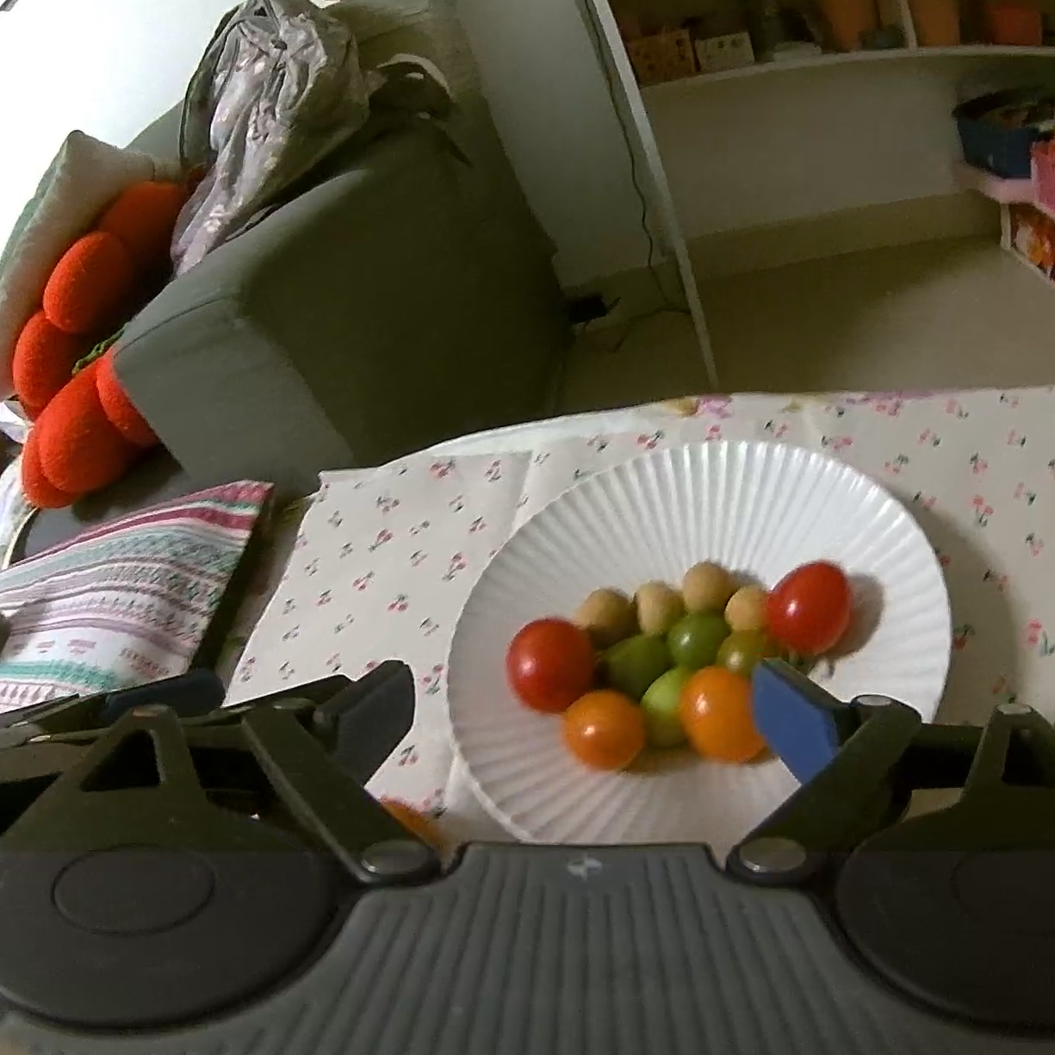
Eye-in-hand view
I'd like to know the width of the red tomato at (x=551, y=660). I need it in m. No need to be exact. 0.04 m
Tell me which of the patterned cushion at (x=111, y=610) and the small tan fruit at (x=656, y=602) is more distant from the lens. the patterned cushion
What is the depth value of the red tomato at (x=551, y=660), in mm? 246 mm
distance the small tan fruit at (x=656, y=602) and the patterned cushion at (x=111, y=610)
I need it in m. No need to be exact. 0.39 m
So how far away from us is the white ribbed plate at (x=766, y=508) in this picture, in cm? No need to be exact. 30 cm
